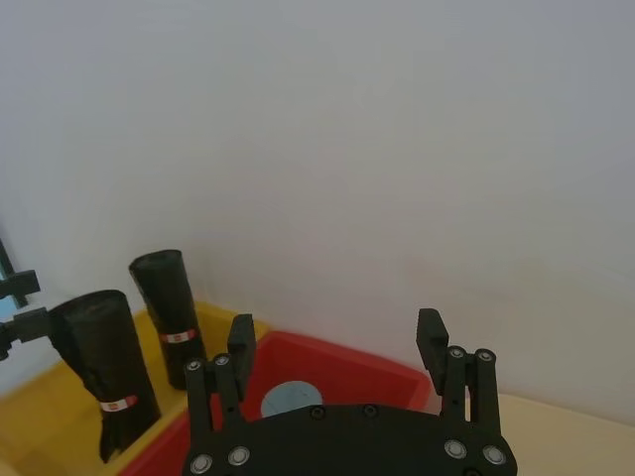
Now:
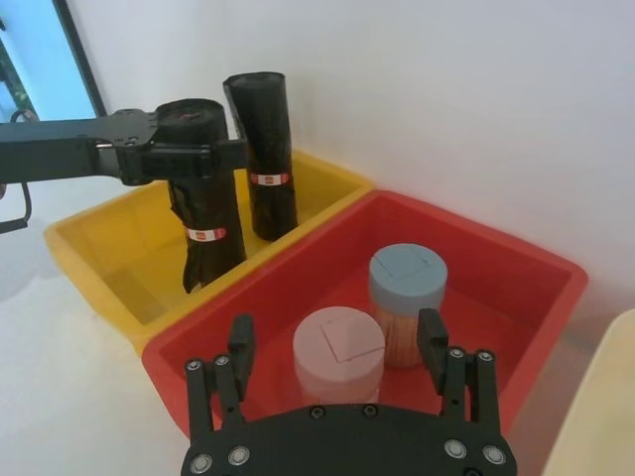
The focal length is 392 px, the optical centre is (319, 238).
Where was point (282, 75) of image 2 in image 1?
[179, 252]
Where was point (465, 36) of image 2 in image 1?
[310, 216]
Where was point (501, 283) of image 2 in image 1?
[378, 396]
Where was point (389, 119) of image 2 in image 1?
[271, 274]
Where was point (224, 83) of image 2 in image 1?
[130, 268]
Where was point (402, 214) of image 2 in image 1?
[293, 350]
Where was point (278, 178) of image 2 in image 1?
[185, 334]
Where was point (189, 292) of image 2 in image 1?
[106, 461]
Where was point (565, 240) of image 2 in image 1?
[414, 353]
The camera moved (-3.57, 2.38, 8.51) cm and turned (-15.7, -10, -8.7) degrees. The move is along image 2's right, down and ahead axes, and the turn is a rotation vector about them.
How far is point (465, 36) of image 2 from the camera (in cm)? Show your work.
In image 1: (310, 216)
Lens distortion: small
Without the rotation = (310, 216) rotated by (15.7, 10, 8.7) degrees = (393, 107)
Disparity in x = 393 - 465 = -72 px
Pixels from centre = 393 - 319 = 74 px
Depth = (focal length · move right - pixels from centre · move ahead) / disparity = (392 · (-3.57) - 74 · 8.51) / (-72) = (-1399.44 - 629.74) / (-72) = -2029.18 / (-72) = 28.2 cm
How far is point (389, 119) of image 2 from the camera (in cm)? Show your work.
In image 1: (271, 274)
Lens distortion: small
Without the rotation = (271, 274) rotated by (15.7, 10, 8.7) degrees = (343, 163)
Disparity in x = 343 - 389 = -46 px
Pixels from centre = 343 - 319 = 24 px
Depth = (focal length · move right - pixels from centre · move ahead) / disparity = (392 · (-3.57) - 24 · 8.51) / (-46) = (-1399.44 - 204.24) / (-46) = -1603.68 / (-46) = 34.9 cm
